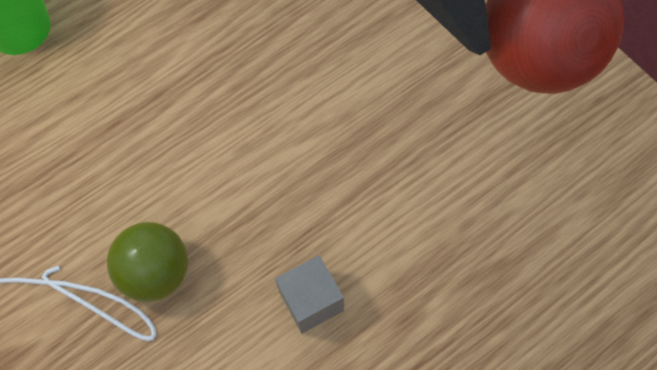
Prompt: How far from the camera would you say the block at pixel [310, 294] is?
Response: about 0.640 m

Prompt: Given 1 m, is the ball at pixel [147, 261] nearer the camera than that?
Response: yes

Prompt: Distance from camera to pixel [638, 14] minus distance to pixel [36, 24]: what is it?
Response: about 0.774 m

